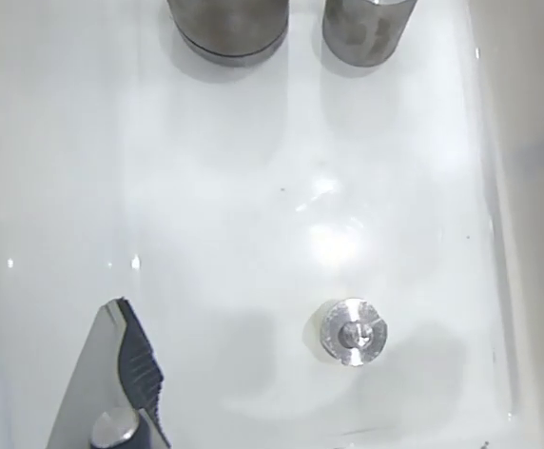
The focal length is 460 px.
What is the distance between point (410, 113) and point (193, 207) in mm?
112

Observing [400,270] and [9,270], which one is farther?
[400,270]

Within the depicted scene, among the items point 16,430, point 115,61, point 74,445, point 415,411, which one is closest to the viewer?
point 74,445

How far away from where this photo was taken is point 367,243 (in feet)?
0.706

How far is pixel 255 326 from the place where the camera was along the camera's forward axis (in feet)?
0.697

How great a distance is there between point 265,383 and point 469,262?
0.113 metres

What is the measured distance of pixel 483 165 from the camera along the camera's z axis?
21.7 centimetres

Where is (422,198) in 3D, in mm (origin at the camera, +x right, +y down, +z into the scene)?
(71, -13, 217)

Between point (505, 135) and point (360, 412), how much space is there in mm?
152

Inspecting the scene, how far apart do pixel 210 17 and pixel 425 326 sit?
6.29 inches

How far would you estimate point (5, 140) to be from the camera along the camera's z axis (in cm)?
13.5

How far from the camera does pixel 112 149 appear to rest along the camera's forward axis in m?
0.225

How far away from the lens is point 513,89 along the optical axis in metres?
0.199

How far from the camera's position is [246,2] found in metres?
0.184

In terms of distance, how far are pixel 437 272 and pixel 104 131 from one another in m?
0.164

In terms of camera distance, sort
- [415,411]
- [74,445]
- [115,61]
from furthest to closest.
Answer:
1. [115,61]
2. [415,411]
3. [74,445]

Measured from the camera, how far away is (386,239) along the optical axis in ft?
0.706

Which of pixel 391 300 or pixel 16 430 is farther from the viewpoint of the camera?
pixel 391 300

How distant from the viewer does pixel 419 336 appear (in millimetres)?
208

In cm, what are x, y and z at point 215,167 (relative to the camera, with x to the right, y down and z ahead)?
(-2.6, -2.5, 22.3)

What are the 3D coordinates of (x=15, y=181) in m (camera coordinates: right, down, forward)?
(-0.069, -0.011, 0.142)
